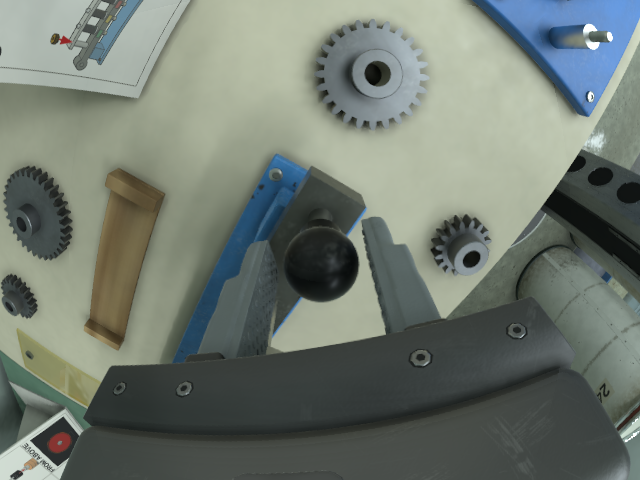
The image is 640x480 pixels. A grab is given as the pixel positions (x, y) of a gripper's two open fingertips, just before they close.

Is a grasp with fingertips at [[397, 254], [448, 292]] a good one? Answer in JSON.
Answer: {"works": false, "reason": "misses"}

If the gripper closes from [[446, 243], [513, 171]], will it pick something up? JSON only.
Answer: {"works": false, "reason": "finger_hits_object"}

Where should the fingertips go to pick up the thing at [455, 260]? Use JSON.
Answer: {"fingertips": [[429, 275], [489, 210]]}

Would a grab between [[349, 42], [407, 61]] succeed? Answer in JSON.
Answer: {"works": false, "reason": "too_narrow"}

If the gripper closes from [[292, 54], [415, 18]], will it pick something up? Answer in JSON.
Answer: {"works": false, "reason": "slips"}

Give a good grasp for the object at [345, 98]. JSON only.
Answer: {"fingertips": [[307, 57], [430, 95]]}

